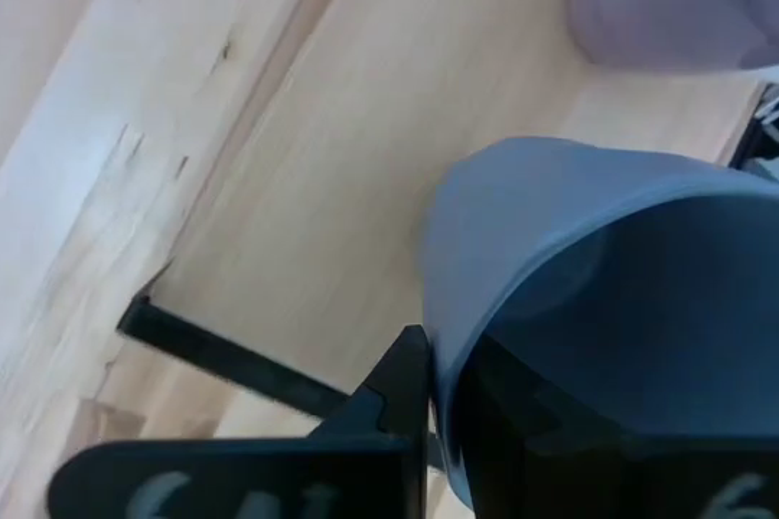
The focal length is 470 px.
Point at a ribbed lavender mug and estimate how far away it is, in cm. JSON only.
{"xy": [644, 267], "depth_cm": 14.4}
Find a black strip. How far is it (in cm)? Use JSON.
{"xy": [147, 325], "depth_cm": 13.3}
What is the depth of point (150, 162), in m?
0.283
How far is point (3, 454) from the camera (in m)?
0.278
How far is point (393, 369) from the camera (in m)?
0.080
